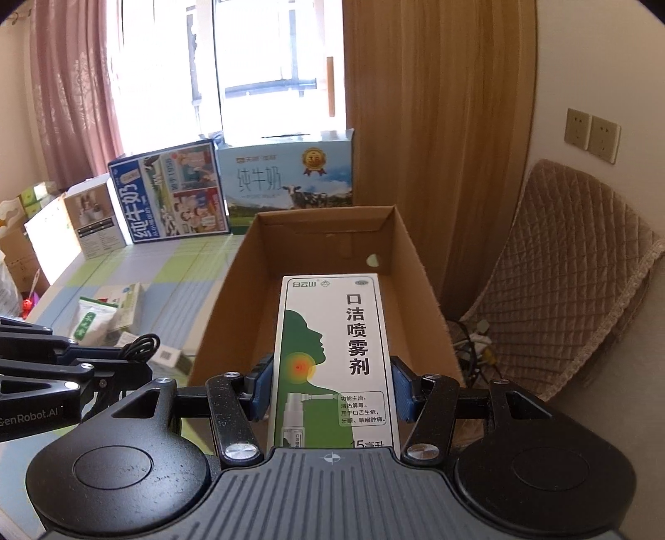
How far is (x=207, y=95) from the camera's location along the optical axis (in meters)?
1.372

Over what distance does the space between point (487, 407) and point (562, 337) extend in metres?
0.604

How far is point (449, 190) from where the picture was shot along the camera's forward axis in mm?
743

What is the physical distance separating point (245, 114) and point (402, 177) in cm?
250.8

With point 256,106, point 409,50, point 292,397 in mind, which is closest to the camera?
point 292,397

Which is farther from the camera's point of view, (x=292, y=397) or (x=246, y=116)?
(x=246, y=116)

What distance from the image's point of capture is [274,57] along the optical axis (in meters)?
2.353

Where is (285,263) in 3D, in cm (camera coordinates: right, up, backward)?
(-7.6, 3.9, -50.2)

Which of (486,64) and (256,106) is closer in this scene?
(486,64)

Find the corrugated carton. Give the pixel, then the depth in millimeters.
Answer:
[233, 308], 336 millimeters

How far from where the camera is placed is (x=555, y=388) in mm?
499

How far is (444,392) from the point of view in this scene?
0.085m

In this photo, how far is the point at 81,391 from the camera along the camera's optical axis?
0.100 m

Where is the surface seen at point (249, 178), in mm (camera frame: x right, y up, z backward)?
(-167, 220, -586)

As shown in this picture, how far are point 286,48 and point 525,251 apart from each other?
290.0cm

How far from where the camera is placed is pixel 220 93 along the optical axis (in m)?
1.393

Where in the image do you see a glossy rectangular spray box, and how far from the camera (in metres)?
(333,353), 0.130 metres

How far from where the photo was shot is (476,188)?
2.428 feet

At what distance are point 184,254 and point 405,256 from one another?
0.471 m
